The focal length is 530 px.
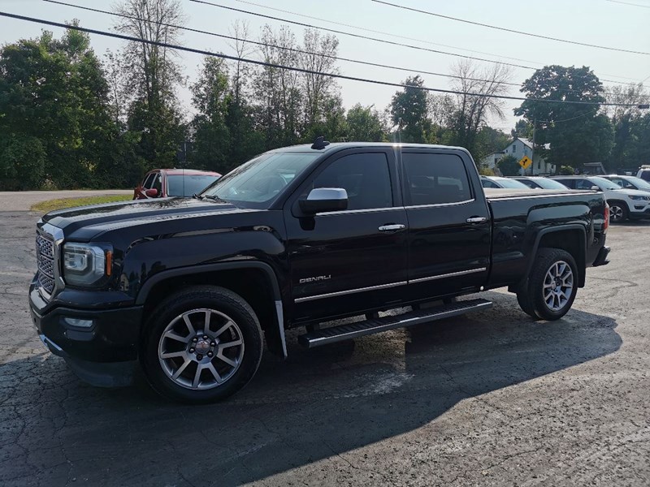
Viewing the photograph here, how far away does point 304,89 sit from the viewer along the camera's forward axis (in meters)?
52.3

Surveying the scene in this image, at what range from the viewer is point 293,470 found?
307 cm

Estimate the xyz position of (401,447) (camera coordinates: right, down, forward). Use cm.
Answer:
(49, 129, 334)

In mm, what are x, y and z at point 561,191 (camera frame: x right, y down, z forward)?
(2923, -649, 6539)

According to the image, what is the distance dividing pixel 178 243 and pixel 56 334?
3.35 ft

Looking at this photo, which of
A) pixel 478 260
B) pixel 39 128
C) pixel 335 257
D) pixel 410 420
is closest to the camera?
pixel 410 420

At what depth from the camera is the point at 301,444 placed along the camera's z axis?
3.37m

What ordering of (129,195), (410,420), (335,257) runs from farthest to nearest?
(129,195), (335,257), (410,420)

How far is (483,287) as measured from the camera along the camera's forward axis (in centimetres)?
561

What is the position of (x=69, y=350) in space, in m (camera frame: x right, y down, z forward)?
(-1.73, 0.72, 3.57)

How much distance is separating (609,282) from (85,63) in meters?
47.0

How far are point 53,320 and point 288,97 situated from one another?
50450mm

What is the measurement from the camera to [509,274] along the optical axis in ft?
18.9

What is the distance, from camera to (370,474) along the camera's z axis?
9.96ft

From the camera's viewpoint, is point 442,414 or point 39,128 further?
point 39,128

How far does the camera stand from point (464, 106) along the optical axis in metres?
63.5

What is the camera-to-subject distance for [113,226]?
3.65 meters

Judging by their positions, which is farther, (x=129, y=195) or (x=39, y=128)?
(x=39, y=128)

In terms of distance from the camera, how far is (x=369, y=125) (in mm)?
61719

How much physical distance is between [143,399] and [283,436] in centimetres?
124

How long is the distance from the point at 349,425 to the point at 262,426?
1.95 feet

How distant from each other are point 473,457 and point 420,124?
6511 cm

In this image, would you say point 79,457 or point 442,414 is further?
point 442,414
